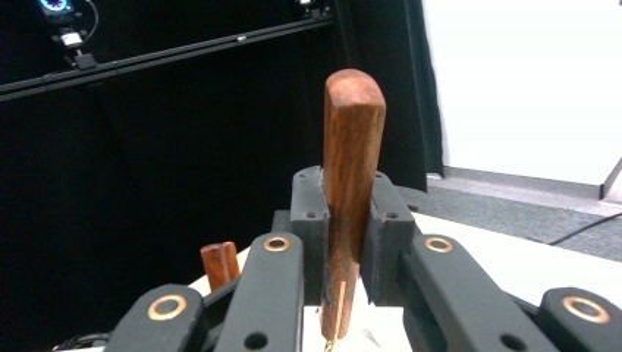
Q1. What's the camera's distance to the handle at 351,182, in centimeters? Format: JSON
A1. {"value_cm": 8.3}

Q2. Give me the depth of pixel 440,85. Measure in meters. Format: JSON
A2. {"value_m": 1.806}

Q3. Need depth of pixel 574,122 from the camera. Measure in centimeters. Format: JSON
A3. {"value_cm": 142.5}

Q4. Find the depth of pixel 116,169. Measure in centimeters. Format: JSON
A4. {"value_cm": 101.2}

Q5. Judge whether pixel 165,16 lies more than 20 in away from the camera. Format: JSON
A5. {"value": true}

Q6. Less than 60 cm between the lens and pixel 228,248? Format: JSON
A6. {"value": true}

